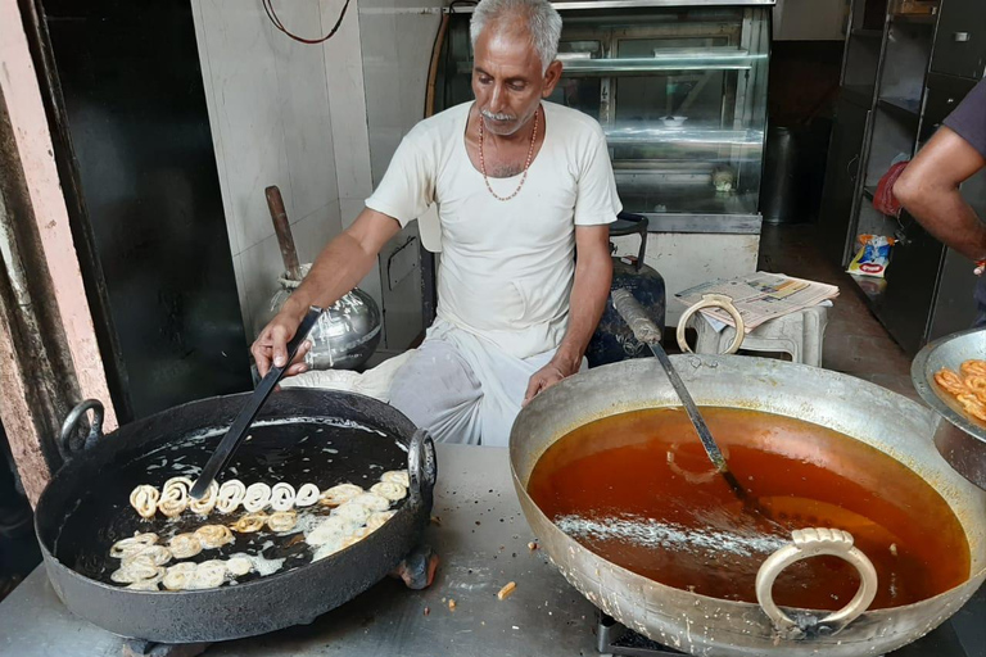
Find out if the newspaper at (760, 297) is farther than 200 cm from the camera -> Yep
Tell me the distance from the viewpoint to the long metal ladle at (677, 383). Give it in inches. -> 50 in
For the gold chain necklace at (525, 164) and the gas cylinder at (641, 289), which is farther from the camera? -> The gas cylinder
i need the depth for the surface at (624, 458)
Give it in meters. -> 1.26 m
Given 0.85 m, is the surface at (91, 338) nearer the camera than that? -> Nope
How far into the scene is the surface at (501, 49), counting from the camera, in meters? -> 1.56 m
